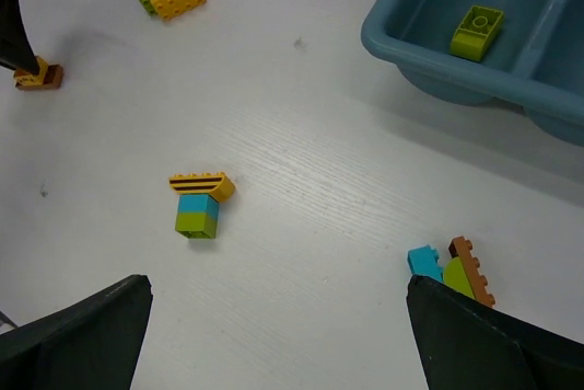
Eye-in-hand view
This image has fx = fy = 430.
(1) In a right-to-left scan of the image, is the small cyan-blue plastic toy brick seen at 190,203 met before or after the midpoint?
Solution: after
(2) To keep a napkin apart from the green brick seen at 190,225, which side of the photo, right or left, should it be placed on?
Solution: right
